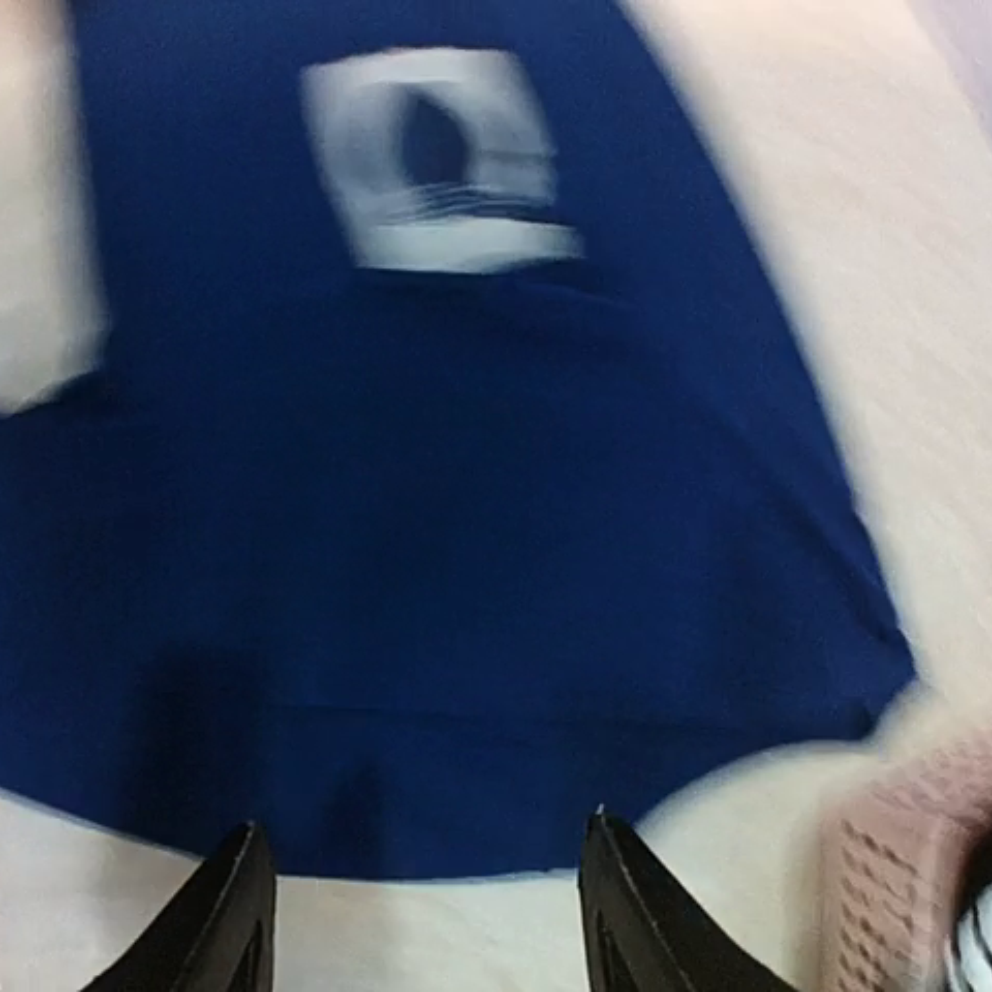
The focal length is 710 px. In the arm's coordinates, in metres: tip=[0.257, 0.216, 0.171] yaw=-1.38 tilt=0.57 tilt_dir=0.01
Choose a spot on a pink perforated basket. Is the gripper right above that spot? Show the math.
Pink perforated basket: at (900, 838)
Going straight down, the gripper lands at: (376, 695)
Error right in the picture: about 0.199 m
Error up in the picture: about -0.071 m
Picture right, in the arm's axes = (cos(yaw), sin(yaw)) = (cos(-1.38), sin(-1.38)) = (0.190, -0.982)
Picture up, in the arm's axes = (-sin(yaw), cos(yaw)) = (0.982, 0.190)
Move = error right * picture right + error up * picture up = 0.199 * (0.190, -0.982) + (-0.071) * (0.982, 0.190) = (-0.032, -0.209) m
Goal = tip + move = (0.257, 0.216) + (-0.032, -0.209) = (0.225, 0.007) m
Distance to move = sqrt((-0.032)^2 + (-0.209)^2) = 0.211 m
Lined up (within 0.02 m)? 0.211 >= 0.02, so no
